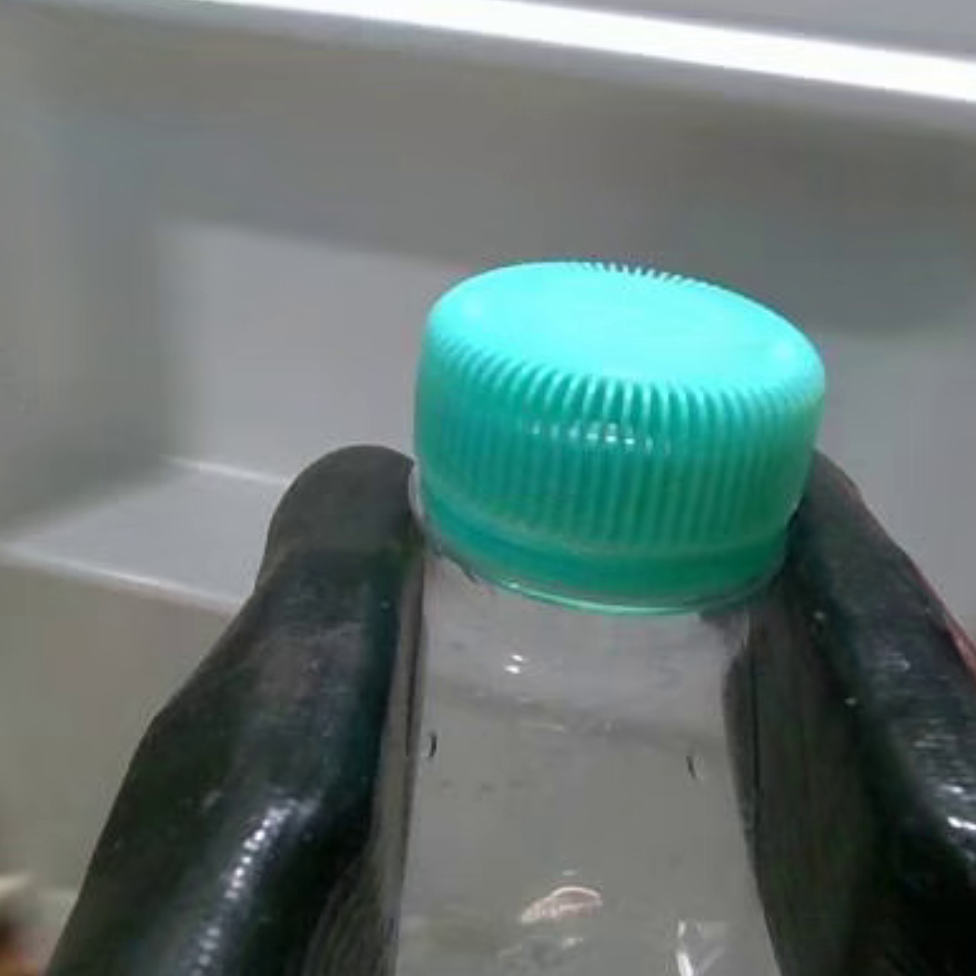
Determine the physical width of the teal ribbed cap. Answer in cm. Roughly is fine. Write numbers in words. three centimetres
